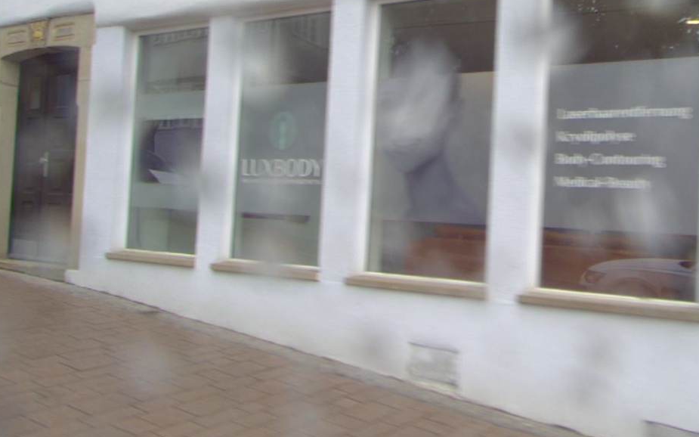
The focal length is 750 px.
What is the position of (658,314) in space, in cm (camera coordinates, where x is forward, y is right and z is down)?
(408, 177, 53)

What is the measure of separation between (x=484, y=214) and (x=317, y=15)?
7.18ft

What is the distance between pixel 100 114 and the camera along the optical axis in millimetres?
7555

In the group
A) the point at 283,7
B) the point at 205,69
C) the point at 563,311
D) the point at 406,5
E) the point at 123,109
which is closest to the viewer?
the point at 563,311

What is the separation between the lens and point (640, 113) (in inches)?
170

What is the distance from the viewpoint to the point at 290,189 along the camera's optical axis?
20.0ft

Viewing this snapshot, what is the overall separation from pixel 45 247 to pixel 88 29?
2.26 meters

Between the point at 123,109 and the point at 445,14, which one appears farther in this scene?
the point at 123,109

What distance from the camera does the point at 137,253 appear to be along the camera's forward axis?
732 cm

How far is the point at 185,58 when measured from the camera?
8000mm

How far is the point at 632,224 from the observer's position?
14.4ft

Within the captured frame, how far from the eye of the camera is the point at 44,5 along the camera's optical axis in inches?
317

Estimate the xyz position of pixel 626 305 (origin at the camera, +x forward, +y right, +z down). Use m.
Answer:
(4.26, 1.65, 0.50)

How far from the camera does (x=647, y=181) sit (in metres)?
4.31

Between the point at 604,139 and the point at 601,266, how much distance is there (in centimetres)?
92

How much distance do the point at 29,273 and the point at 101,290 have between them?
116cm

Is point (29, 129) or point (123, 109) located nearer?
point (123, 109)

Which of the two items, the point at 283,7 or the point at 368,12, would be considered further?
the point at 283,7

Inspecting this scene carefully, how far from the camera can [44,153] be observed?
8.53 meters

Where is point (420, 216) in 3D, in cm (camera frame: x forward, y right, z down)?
(538, 52, -1)

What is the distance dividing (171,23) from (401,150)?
2757mm

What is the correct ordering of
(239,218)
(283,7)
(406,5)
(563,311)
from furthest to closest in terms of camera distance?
1. (239,218)
2. (283,7)
3. (406,5)
4. (563,311)

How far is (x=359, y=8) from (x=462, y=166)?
4.72ft
